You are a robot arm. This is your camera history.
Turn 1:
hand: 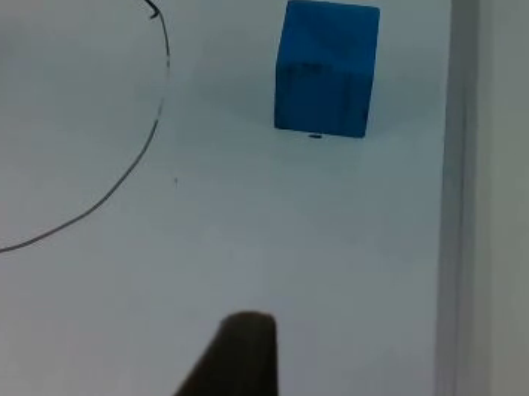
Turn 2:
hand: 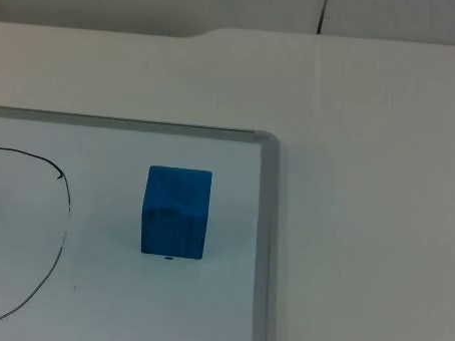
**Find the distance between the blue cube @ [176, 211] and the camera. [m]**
0.444 meters

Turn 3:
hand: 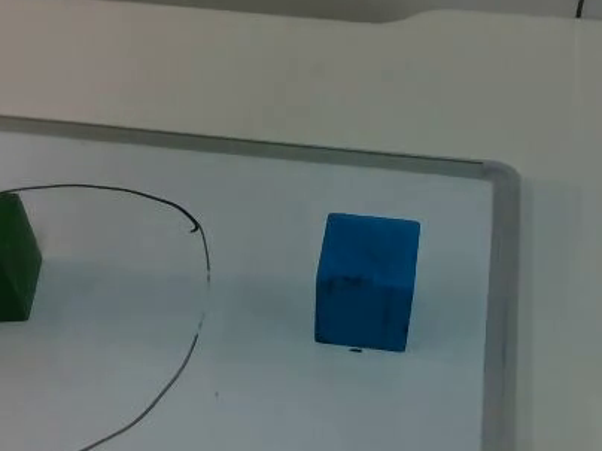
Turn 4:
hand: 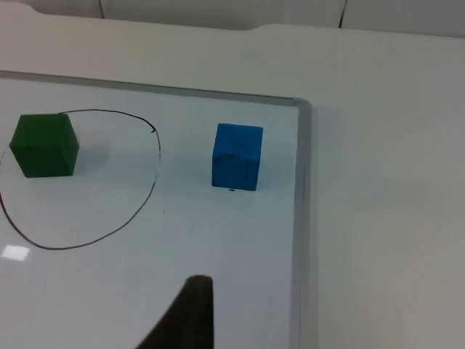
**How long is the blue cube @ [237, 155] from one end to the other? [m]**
0.071 meters

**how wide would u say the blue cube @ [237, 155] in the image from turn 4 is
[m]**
0.048 meters

